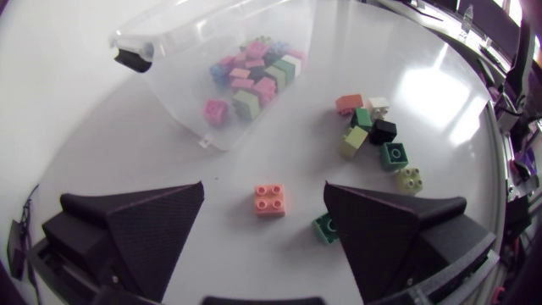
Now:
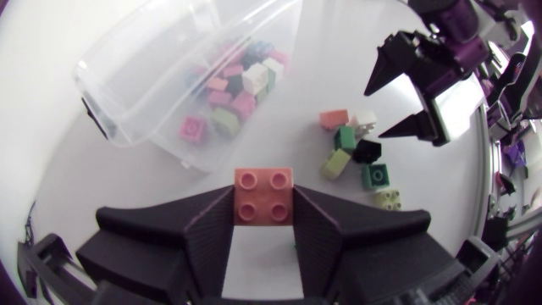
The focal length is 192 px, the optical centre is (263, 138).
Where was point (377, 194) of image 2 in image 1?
[397, 173]
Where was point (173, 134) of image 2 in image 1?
[202, 80]
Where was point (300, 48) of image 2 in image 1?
[314, 53]
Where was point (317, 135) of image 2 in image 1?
[333, 121]
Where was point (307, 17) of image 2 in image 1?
[321, 29]
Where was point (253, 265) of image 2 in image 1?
[268, 248]
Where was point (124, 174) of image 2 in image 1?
[137, 155]
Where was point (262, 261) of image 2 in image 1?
[278, 243]
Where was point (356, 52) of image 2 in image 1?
[366, 56]
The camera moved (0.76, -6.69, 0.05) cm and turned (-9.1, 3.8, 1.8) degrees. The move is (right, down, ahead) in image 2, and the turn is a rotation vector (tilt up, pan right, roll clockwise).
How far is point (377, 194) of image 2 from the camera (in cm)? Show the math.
Match in image 1: (397, 173)
Lens distortion: too large to triangulate
Depth by eye ≈ 21.5 cm
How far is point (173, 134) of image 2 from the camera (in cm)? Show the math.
Match in image 1: (202, 80)
Lens distortion: too large to triangulate
Depth by eye ≈ 13.8 cm
